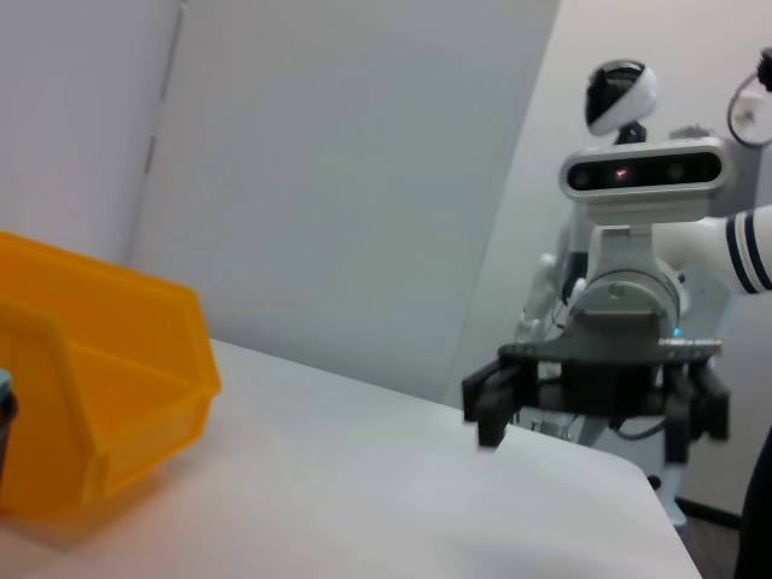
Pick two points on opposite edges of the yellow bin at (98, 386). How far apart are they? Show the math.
Real span ≈ 16.9 cm
Edges: (110, 264), (110, 518)
Span in the image = 518 - 264 = 254 px
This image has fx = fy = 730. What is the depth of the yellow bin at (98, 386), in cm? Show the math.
Distance = focal length * real span / span in the image = 730 * 16.9 / 254 = 48.6 cm
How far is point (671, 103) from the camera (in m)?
2.594
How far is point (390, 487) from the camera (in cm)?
55.9
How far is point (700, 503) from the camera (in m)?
2.874
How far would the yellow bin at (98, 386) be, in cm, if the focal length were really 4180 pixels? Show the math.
Distance = focal length * real span / span in the image = 4180 * 16.9 / 254 = 278.1 cm
